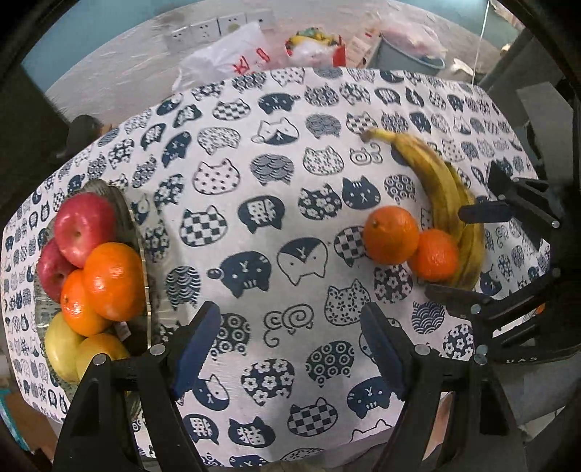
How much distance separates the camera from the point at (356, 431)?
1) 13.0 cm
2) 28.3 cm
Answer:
1
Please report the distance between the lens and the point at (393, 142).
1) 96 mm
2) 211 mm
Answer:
2
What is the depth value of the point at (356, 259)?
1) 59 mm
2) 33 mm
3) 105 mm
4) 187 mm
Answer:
4
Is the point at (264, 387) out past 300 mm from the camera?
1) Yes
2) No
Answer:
2
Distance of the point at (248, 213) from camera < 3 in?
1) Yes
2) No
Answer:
2
